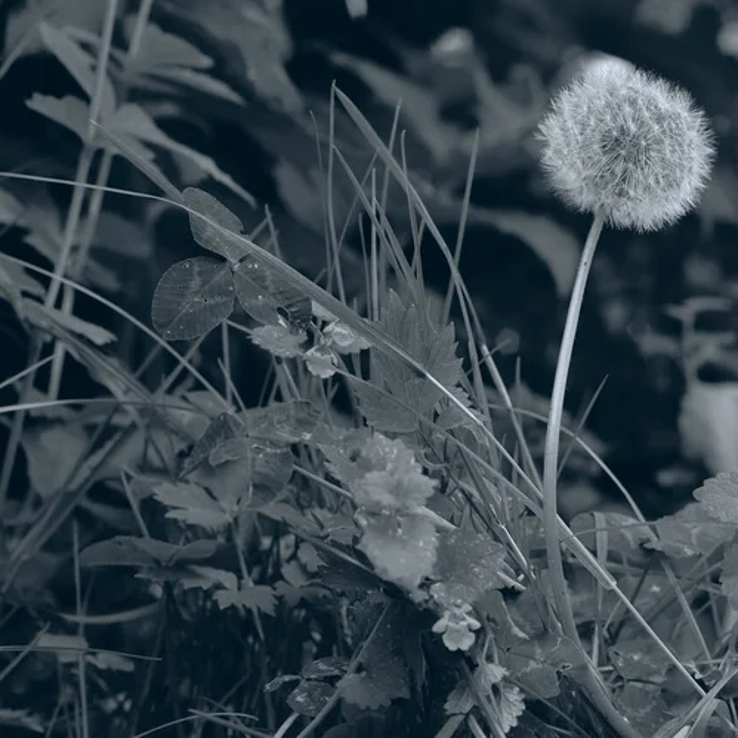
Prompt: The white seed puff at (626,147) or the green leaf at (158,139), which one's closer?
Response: The white seed puff.

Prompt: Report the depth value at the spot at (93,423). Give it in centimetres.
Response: Around 52.7 cm.

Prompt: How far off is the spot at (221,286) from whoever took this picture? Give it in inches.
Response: Around 15.6 in.

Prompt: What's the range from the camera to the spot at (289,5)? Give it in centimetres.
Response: Around 67.7 cm.

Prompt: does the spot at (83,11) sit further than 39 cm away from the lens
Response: Yes.

